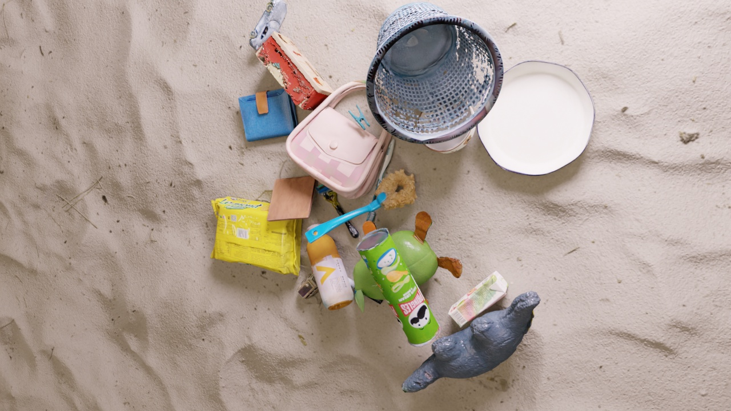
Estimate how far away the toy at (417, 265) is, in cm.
108.0
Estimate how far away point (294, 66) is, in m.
1.07
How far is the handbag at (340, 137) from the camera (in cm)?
109.9
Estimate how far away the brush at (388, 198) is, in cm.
106.1
